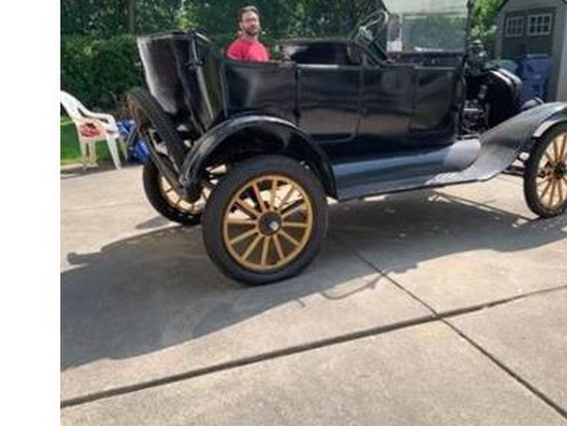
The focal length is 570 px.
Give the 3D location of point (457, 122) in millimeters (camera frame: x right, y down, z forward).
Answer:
(1390, -721, 4516)

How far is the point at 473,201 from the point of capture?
199 inches

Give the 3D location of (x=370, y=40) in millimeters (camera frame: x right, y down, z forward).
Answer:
(618, -1211, 4061)

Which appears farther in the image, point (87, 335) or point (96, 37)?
point (96, 37)

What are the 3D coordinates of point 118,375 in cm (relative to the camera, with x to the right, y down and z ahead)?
(-71, 70, 246)

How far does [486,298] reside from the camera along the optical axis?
3015 millimetres

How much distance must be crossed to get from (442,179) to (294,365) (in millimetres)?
2054

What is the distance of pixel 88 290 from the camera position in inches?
135

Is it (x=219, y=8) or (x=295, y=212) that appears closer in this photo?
(x=295, y=212)

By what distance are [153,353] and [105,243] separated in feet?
6.16

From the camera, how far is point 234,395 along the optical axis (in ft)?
7.42

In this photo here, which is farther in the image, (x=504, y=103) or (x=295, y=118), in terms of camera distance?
(x=504, y=103)

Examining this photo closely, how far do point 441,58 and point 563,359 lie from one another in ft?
9.14

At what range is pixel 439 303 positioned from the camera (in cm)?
297

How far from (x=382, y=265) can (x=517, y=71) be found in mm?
10729

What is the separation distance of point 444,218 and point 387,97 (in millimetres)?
1151

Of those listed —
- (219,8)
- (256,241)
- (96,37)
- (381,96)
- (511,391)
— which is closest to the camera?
(511,391)

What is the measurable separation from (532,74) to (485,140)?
9401mm

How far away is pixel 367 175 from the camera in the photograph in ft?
12.8

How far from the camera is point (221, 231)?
3.23 m

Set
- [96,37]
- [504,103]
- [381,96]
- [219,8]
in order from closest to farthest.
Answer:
[381,96] → [504,103] → [96,37] → [219,8]

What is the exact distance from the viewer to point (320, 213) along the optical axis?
3.44m

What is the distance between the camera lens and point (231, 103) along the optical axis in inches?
139
